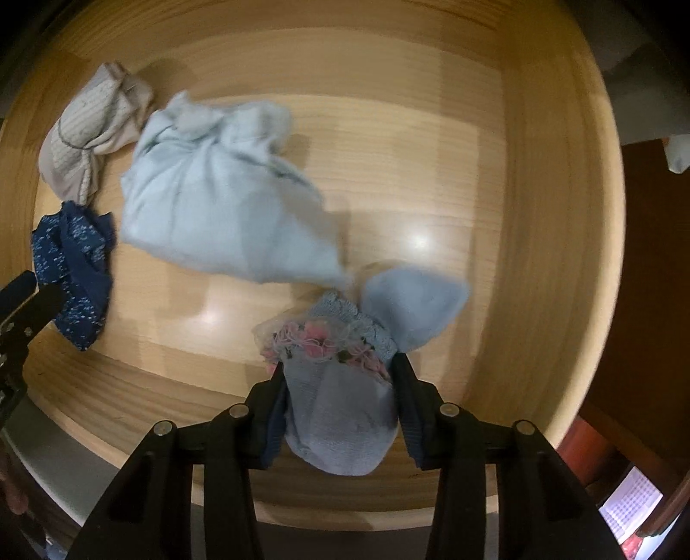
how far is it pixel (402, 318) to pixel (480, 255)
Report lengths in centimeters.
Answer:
Straight line: 4.9 cm.
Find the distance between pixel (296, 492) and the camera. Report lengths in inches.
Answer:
Roughly 4.0 in from the viewpoint.
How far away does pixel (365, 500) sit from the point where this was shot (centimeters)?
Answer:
About 10.1 cm.
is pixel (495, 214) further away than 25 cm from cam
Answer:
No
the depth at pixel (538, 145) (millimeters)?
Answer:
Its depth is about 89 mm.
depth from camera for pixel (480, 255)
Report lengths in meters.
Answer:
It's about 0.111 m away.
